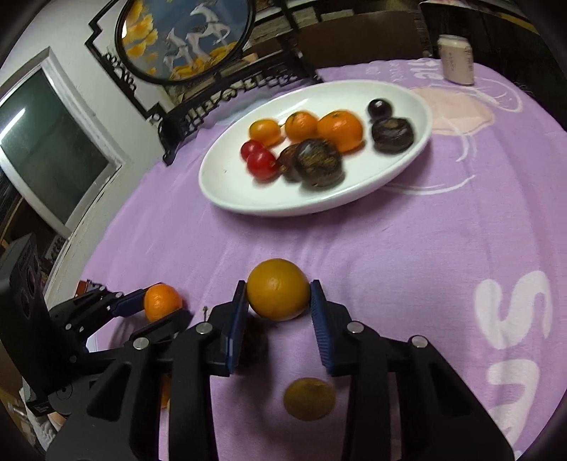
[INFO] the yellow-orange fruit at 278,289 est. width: 3.5 cm.
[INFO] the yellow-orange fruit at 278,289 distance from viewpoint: 10.9 cm.
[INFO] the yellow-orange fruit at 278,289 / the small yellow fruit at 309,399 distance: 5.9 cm.
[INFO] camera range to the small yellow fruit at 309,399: 7.9 cm.
